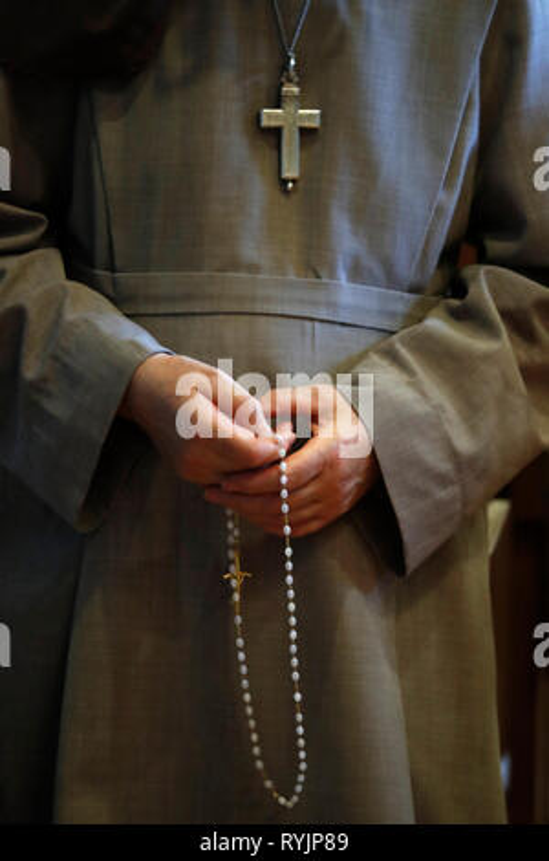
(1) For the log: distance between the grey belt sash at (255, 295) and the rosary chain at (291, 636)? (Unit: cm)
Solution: 29.1 cm
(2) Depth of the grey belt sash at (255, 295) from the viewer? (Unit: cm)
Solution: 121.7 cm
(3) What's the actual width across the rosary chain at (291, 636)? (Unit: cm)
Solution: 4.8 cm
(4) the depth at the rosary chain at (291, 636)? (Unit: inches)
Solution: 45.8 in
